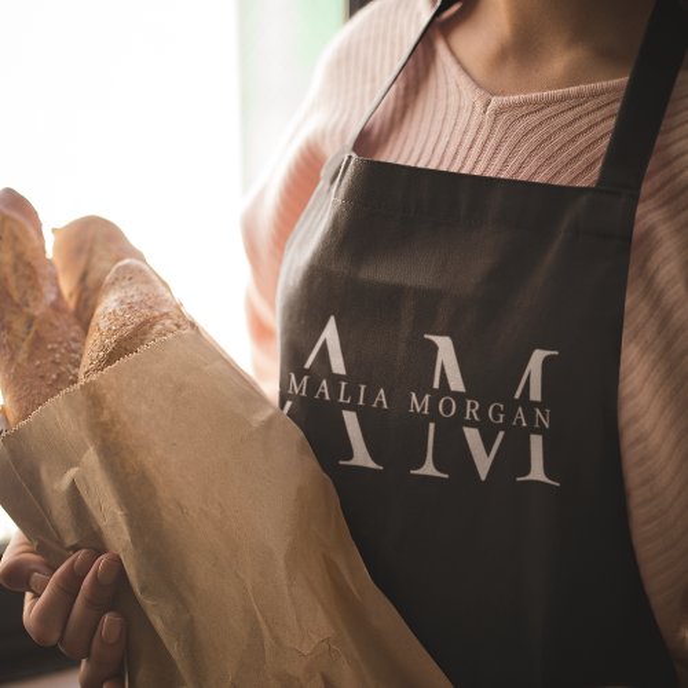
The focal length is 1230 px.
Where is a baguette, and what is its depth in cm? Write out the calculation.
Location: (130, 315)
Edge pixels: (80, 379), (160, 280)
Size in the image = sqrt((160 - 80)**2 + (379 - 280)**2) = 127 px
Actual size ~ 8.5 cm
Distance = focal length * actual size / size in the image = 1230 * 8.5 / 127 = 82.3 cm
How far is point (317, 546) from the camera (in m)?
0.782
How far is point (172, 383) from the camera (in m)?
0.772
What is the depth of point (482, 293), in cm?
79.8
